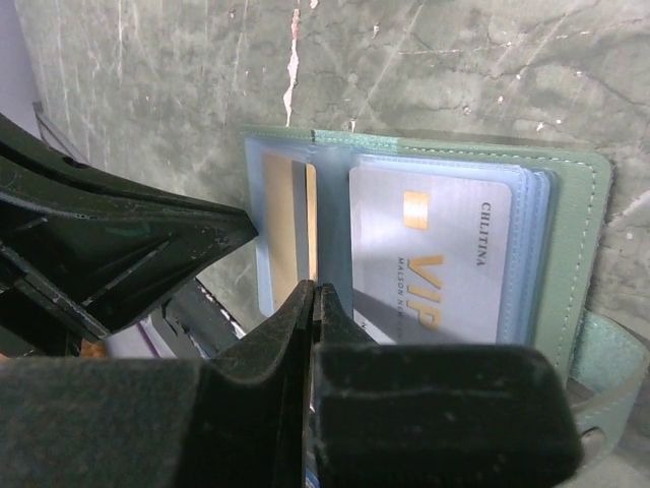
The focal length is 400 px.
[request] How far is pixel (261, 72) from where the picture was taken? Round it.
[reply] Roughly 7 in
[request] How far is pixel (3, 279) from where the picture was taken? Round it.
[reply] Roughly 5 in
[request] How far is pixel (484, 63) from where the picture was taken? Round it.
[reply] Roughly 4 in
[request] How far is pixel (217, 317) from where the picture was taken? Round it.
[reply] Roughly 11 in
[request] How far is pixel (394, 49) from where the picture was taken? Round it.
[reply] Roughly 5 in
[request] How far is pixel (592, 118) from where the picture was taken? Round it.
[reply] Roughly 4 in
[request] Quick one: depth of pixel (353, 306)? Round it.
[reply] Roughly 6 in
[request] distance from pixel (484, 63) to pixel (3, 279)? Round it.
[reply] Roughly 7 in
